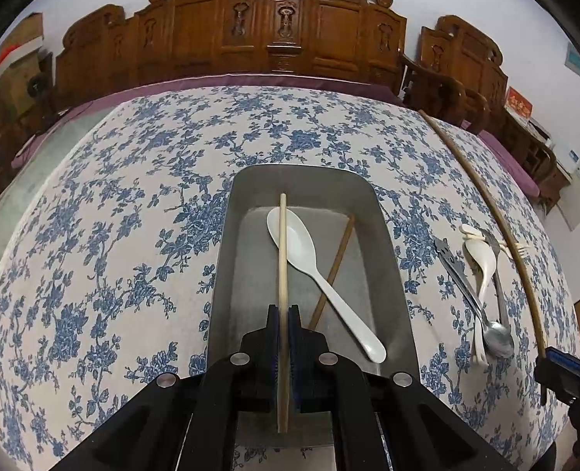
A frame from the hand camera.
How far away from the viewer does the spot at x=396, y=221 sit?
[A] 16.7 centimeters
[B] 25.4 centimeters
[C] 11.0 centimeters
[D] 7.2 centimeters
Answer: B
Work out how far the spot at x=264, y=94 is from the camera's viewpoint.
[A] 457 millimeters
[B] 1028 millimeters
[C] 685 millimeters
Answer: A
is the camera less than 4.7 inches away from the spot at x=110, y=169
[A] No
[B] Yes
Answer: A
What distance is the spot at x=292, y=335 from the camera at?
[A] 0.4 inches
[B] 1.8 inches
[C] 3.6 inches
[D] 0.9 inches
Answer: C
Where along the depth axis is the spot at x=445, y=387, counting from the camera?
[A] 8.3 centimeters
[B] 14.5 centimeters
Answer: B
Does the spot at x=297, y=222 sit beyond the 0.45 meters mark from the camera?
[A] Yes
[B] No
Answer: B
